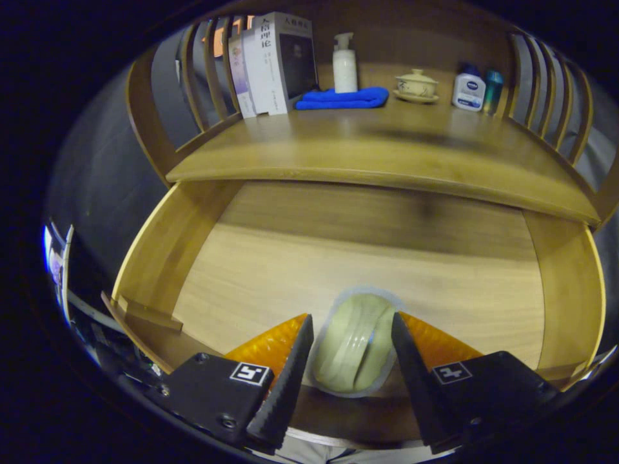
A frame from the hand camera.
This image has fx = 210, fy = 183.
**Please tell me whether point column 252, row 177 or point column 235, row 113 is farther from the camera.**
Point column 235, row 113

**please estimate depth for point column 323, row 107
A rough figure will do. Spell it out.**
Twenty-eight centimetres

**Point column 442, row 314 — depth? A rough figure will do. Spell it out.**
Sixteen centimetres

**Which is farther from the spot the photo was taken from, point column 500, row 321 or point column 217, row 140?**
Point column 217, row 140

